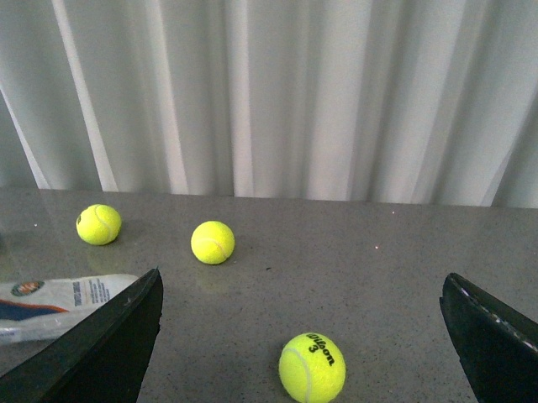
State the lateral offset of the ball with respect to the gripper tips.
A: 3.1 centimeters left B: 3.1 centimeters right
B
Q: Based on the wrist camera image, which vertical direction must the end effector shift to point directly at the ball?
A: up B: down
B
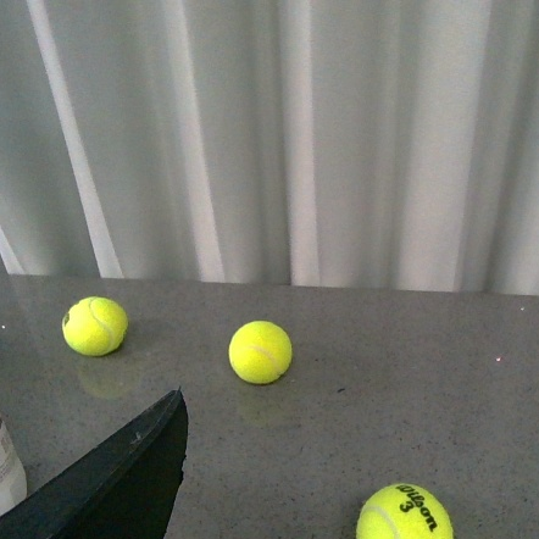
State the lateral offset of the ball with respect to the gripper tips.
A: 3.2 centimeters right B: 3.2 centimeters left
A
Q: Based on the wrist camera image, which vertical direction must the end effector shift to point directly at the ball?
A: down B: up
A
